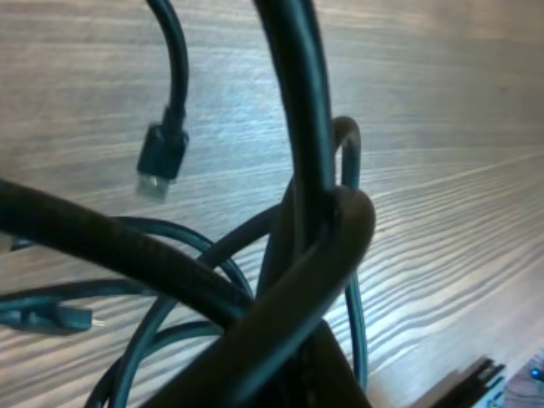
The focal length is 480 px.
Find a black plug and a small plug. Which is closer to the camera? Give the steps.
Black plug: pixel (59, 320), depth ~ 20.2 cm
Small plug: pixel (167, 139), depth ~ 22.8 cm
Compare the depths: 20.2 < 22.8
Answer: black plug
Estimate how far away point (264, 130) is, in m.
0.273
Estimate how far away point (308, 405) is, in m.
0.063
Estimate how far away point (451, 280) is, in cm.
44.6
